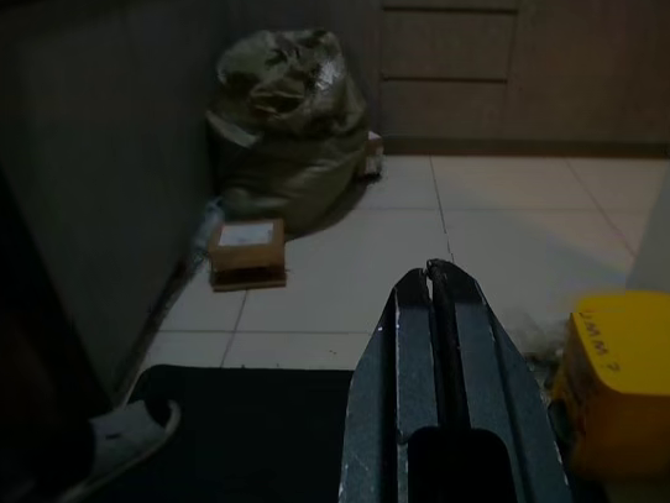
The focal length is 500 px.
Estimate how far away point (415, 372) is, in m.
0.073
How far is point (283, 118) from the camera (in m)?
1.341
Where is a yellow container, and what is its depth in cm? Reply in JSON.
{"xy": [644, 375], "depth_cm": 79.4}
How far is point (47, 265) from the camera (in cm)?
78.2
